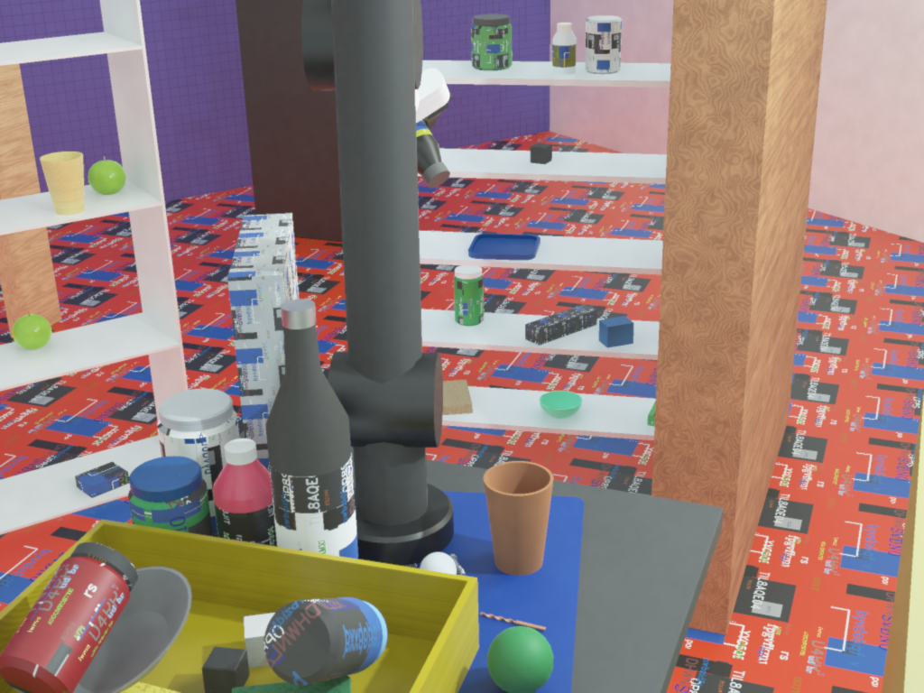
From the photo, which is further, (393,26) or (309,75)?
(309,75)

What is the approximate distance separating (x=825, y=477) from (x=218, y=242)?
2355 mm

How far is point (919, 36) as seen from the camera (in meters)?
3.831

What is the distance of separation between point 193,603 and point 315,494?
0.598ft

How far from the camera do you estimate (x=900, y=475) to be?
2.597 metres

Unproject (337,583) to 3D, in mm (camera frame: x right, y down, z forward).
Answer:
(-114, 217, 1108)

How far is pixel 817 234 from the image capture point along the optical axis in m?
4.109

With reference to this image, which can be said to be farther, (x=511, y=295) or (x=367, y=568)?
(x=511, y=295)

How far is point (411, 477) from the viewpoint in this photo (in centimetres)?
121.4

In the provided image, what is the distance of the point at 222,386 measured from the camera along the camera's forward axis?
309.2cm

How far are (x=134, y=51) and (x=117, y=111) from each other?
0.214 m

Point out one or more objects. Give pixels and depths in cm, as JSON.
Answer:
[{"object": "ball", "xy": [520, 660], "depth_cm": 100.7}, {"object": "cup", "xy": [518, 514], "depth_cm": 116.4}]

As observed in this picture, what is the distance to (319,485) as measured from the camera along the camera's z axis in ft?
3.589

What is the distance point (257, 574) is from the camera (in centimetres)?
113.3

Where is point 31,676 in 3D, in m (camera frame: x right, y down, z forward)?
(-0.333, 0.255, 0.936)

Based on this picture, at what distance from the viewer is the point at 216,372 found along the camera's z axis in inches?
125.01

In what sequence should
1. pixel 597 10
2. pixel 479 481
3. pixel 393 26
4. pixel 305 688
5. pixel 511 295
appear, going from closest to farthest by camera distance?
pixel 305 688 < pixel 393 26 < pixel 479 481 < pixel 511 295 < pixel 597 10

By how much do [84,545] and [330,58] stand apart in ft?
1.621
